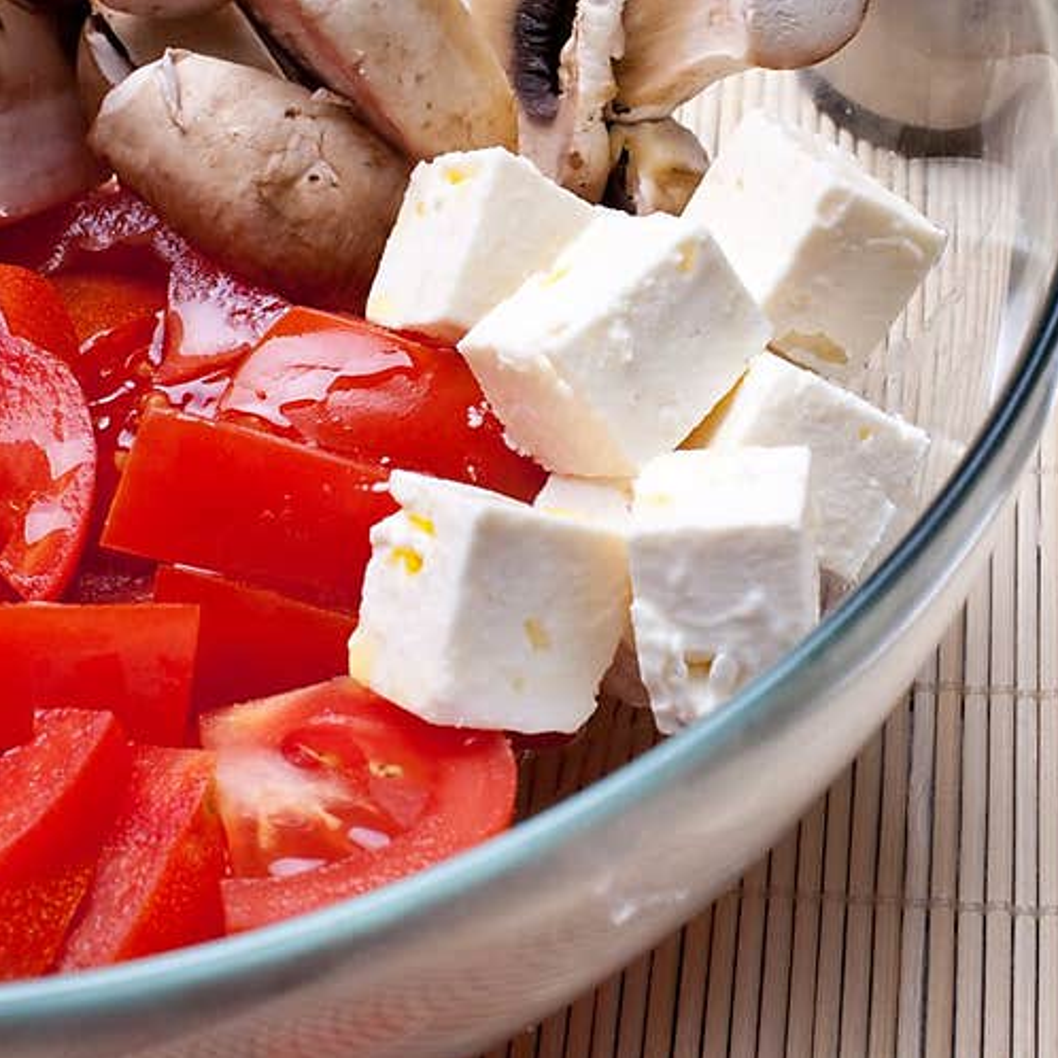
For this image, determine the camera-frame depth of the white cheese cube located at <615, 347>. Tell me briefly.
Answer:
Approximately 42.5 cm.
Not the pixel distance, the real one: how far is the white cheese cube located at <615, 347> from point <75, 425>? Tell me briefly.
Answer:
Straight line: 5.9 cm.
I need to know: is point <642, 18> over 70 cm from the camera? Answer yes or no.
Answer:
No
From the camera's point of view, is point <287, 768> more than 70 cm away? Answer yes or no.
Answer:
No
